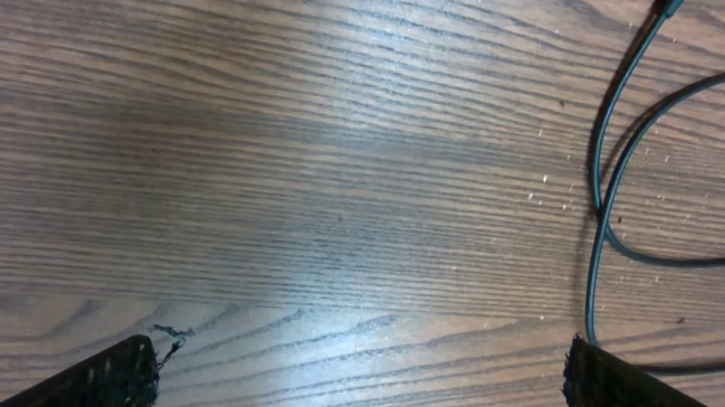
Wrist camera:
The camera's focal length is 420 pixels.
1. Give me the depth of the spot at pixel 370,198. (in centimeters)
19.4 centimeters
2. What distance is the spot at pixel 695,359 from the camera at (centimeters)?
25.7 centimeters
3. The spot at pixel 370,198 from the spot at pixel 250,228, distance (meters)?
0.056 meters
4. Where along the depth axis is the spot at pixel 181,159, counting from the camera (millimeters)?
177 millimeters
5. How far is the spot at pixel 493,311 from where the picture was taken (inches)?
8.8 inches
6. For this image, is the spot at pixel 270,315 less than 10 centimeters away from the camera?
No
